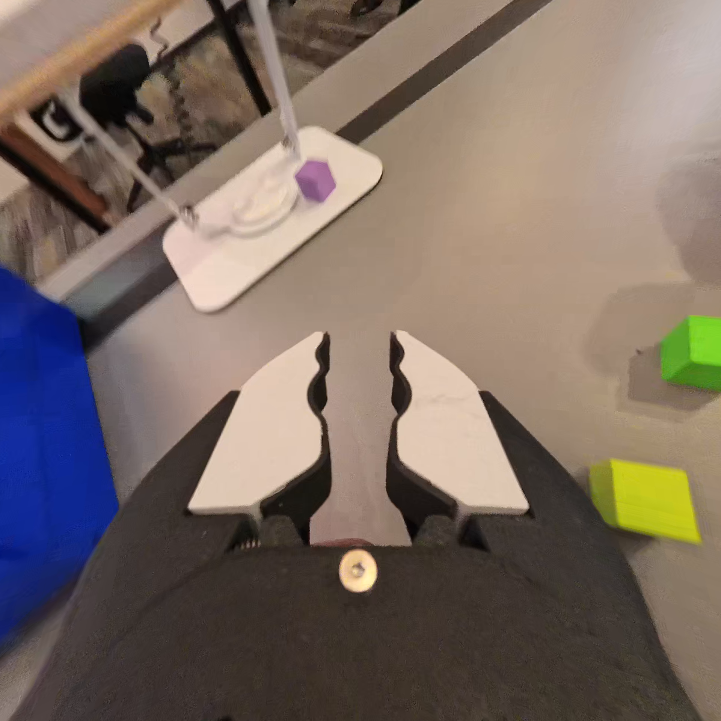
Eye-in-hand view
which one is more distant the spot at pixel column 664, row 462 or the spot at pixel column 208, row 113 the spot at pixel column 208, row 113
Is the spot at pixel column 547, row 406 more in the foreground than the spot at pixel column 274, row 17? yes
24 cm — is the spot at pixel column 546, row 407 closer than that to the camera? yes
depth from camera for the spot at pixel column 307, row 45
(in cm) roughly 230.6 cm
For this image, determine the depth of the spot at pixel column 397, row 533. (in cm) roughly 16.5 cm
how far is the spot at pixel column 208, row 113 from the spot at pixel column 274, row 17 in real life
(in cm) roughly 140.7 cm
